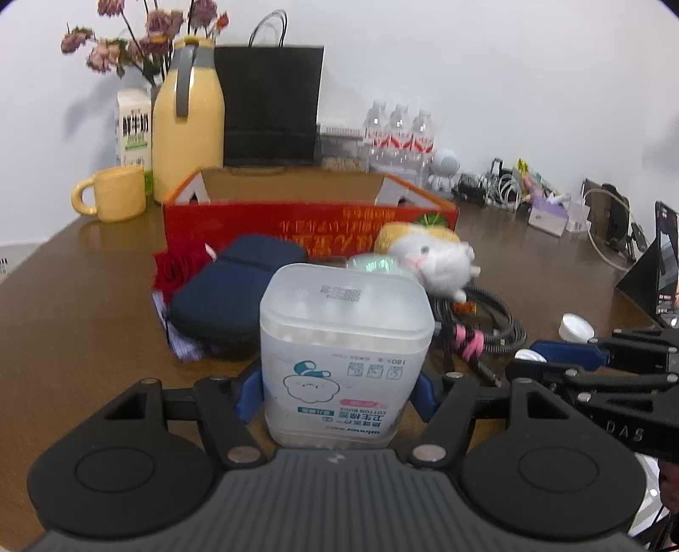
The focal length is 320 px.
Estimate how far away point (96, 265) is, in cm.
29.0
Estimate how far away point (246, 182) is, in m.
0.483
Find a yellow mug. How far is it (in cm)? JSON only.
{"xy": [115, 195], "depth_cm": 39.7}
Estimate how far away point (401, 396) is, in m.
0.111
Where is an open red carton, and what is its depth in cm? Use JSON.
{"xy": [297, 221], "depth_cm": 30.6}
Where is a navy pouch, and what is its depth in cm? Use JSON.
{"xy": [229, 288], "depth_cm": 20.3}
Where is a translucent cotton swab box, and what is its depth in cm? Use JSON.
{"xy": [344, 339], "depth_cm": 10.0}
